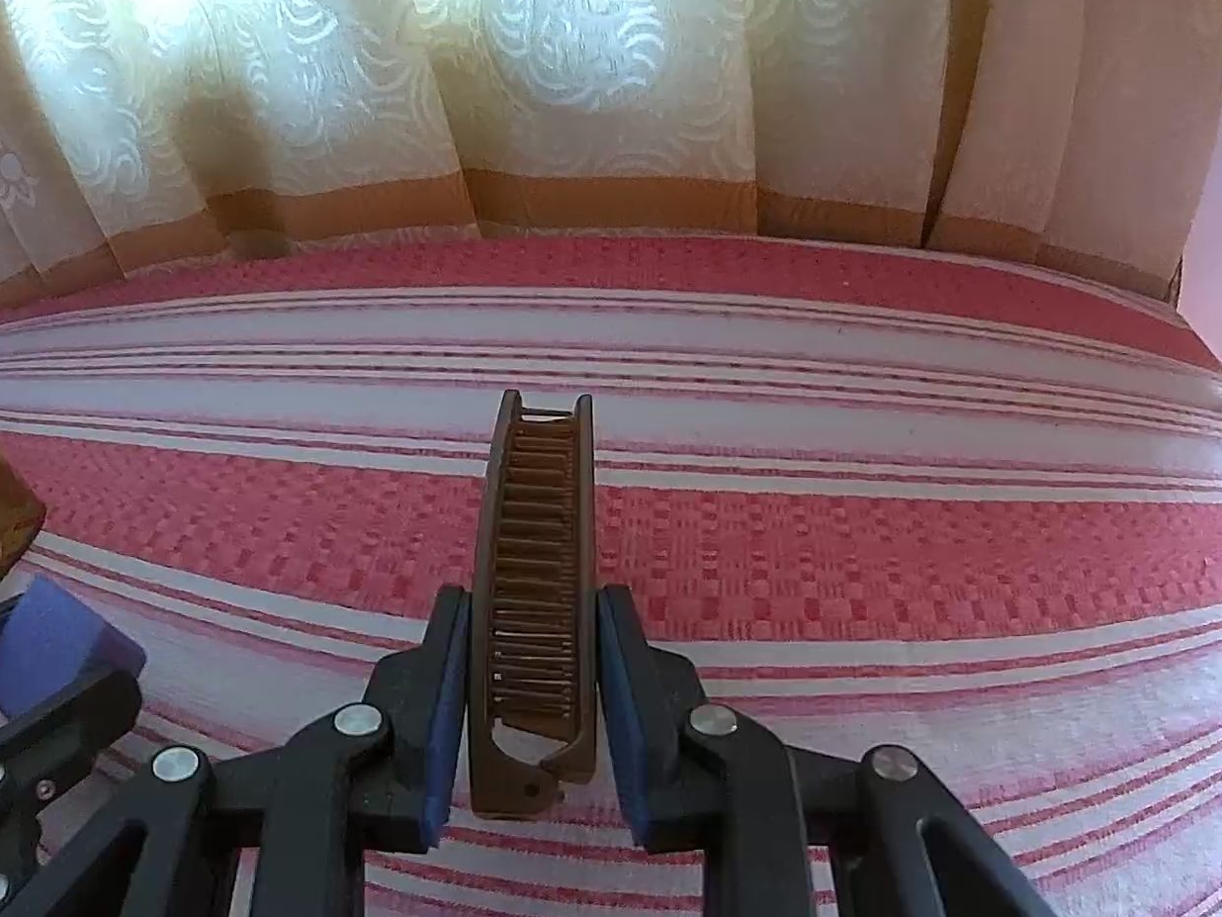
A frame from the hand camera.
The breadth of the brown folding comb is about 24mm.
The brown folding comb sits 121mm from the camera.
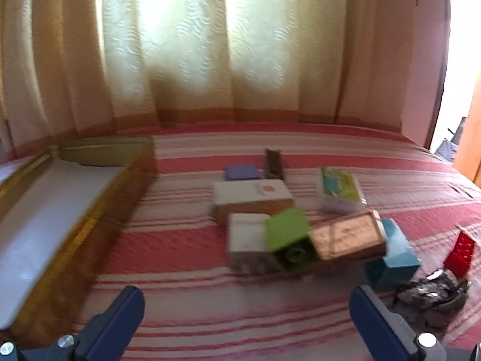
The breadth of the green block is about 30mm.
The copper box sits 177mm from the camera.
